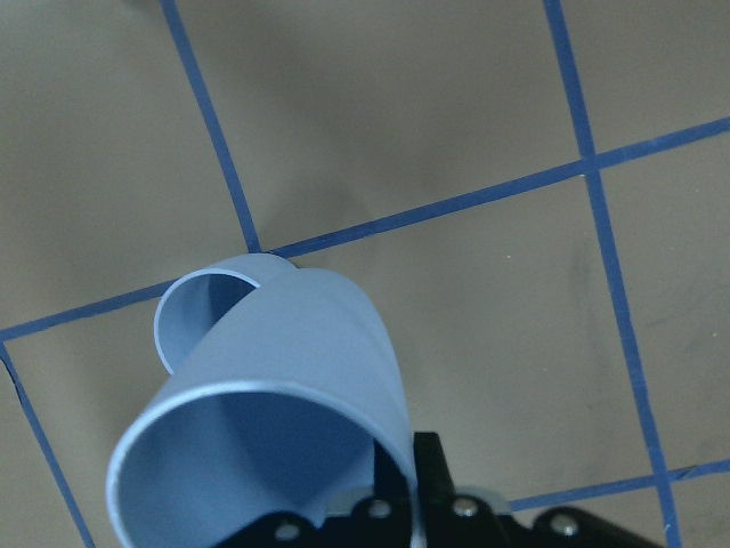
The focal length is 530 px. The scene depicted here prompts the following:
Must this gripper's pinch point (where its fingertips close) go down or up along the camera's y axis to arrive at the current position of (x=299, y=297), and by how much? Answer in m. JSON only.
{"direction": "up", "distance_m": 0.050}

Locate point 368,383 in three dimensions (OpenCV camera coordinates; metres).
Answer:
(0.000, 0.030, 0.145)

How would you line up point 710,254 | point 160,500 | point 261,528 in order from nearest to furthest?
point 261,528
point 160,500
point 710,254

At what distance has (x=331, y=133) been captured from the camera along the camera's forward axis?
14.43 inches

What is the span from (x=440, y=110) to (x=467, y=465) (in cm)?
26.4

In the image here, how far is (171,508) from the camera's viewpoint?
15.8cm

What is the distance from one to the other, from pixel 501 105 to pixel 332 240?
14.6cm

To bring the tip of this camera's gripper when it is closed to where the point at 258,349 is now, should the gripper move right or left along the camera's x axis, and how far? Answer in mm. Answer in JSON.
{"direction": "left", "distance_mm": 40}

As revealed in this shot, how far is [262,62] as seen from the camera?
1.189 feet

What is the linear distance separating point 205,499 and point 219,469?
0.039 ft

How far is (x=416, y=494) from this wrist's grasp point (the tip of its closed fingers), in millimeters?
30

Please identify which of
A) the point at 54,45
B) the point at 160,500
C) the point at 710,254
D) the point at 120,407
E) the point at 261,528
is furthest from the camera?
the point at 120,407

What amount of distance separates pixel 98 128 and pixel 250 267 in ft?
0.58

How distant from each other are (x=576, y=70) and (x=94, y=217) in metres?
0.36

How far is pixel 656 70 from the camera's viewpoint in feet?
1.09

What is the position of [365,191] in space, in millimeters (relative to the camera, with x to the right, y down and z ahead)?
(-1, -58, 372)

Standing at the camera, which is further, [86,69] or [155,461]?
[86,69]

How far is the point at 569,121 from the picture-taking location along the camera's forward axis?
346 millimetres

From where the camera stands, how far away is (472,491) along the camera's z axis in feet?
0.39

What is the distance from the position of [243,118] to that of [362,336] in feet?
0.83

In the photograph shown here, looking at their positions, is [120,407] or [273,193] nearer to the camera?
[273,193]

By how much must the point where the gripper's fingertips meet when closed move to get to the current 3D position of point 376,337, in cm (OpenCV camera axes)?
(-0.8, -3.5, 3.0)

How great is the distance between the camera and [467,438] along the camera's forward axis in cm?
40.4

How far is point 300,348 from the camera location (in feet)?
0.47

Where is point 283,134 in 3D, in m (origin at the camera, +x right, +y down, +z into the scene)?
(-0.059, -0.098, 0.371)

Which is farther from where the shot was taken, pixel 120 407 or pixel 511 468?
pixel 120 407

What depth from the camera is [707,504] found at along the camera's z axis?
39.0cm
